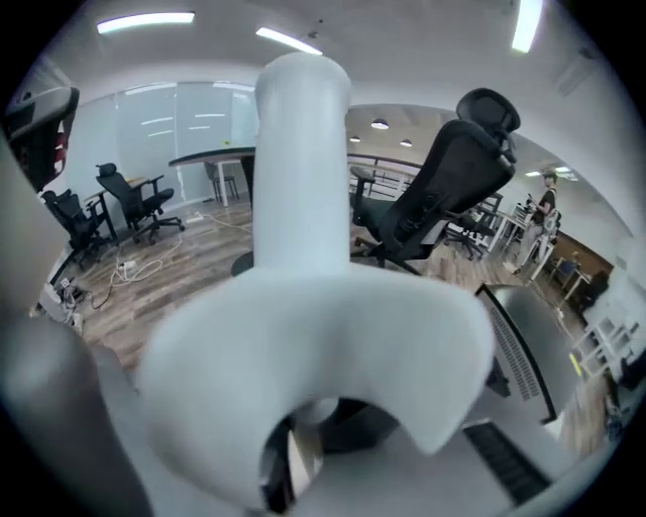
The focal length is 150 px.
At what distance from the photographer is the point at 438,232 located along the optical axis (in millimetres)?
625

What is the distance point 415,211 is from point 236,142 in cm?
347.2

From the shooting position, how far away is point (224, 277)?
0.880 meters

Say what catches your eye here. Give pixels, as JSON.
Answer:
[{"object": "handle", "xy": [301, 192]}]

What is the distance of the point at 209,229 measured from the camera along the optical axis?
1405 millimetres

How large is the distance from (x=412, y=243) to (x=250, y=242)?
4.015 ft

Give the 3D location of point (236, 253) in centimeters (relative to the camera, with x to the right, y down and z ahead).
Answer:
(-68.1, -5.9, 110.5)

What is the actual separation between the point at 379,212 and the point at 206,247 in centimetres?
136.8

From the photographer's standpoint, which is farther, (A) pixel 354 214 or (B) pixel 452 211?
(A) pixel 354 214

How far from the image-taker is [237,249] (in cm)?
115.3

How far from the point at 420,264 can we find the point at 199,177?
365.0cm

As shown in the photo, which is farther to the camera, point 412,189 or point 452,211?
point 452,211

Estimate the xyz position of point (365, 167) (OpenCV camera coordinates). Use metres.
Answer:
(0.658, -1.463, 2.098)

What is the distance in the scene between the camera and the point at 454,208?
57.4 cm

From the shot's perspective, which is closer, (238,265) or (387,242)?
(387,242)

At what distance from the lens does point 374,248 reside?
100.6cm

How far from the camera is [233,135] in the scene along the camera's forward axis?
2.209 meters

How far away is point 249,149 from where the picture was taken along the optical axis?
0.347m
